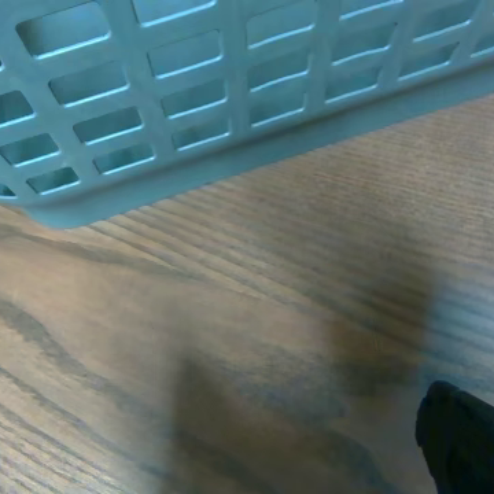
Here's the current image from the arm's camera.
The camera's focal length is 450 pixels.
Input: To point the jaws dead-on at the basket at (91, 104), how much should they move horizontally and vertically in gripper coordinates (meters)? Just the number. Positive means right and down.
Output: [-0.039, -0.048]
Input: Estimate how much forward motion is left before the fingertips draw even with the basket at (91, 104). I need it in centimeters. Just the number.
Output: 9.7
